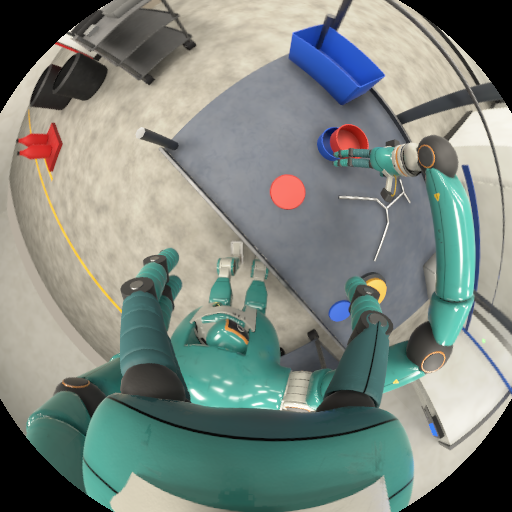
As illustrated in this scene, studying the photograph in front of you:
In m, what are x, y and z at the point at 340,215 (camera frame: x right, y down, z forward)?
(0.273, -0.131, 0.516)

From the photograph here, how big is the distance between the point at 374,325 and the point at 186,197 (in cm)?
147.7

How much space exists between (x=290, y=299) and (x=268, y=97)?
4.999ft

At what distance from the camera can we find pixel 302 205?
0.515m

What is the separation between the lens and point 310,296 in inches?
24.73

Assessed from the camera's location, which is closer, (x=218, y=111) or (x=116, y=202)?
(x=218, y=111)

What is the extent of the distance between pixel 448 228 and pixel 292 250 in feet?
1.510

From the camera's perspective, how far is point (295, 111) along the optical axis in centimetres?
40.6

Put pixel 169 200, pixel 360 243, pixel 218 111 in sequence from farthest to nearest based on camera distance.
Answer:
pixel 169 200, pixel 360 243, pixel 218 111

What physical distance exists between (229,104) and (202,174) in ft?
0.827

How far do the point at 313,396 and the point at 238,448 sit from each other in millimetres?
391

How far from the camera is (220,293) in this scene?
862mm

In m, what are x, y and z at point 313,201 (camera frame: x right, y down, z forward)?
(0.177, -0.168, 0.508)

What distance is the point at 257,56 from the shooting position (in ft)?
2.635

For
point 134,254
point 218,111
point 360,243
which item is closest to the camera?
point 218,111

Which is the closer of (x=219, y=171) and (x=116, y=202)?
(x=219, y=171)

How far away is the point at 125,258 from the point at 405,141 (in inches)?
91.67

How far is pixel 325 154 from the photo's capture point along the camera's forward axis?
1.400ft

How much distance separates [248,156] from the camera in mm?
470

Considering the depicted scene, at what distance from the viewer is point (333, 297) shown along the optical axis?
62.6cm

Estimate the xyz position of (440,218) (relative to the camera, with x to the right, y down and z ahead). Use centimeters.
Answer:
(24.5, -5.0, 13.8)

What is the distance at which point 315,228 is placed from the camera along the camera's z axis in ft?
1.764
